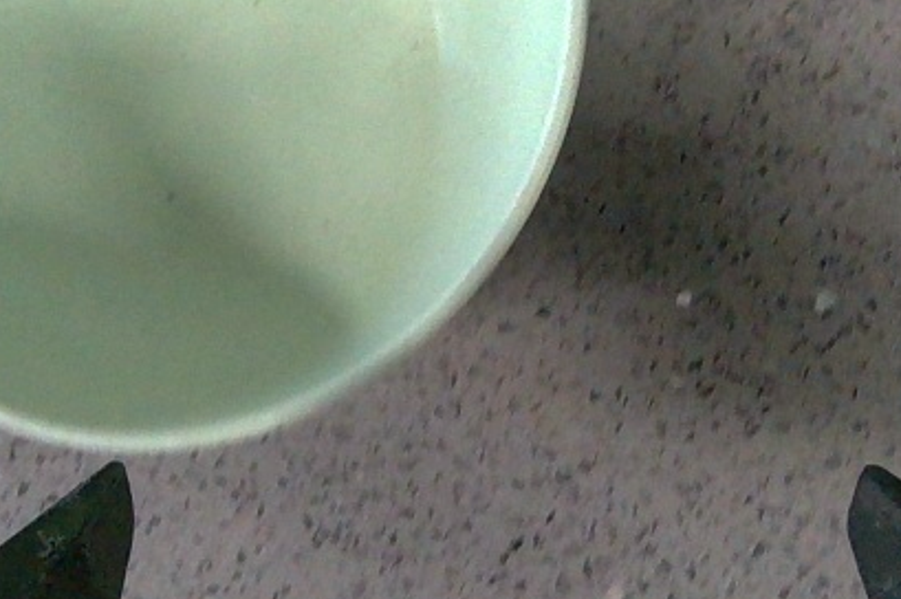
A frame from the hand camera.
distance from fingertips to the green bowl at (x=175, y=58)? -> Roughly 13.2 centimeters.
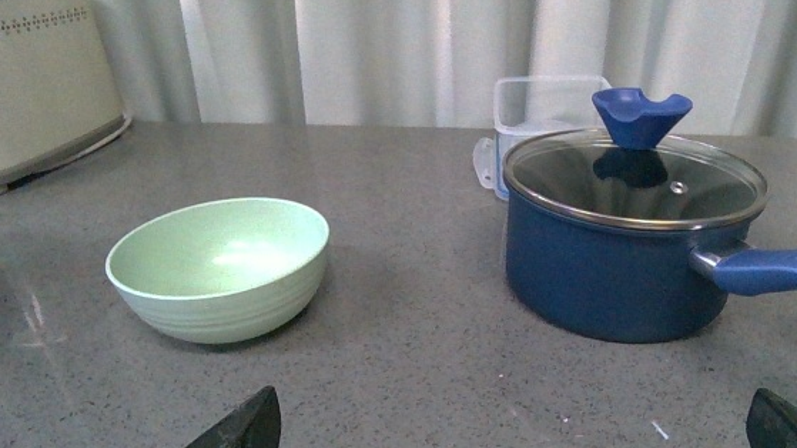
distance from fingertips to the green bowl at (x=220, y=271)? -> Roughly 37.0 centimeters.
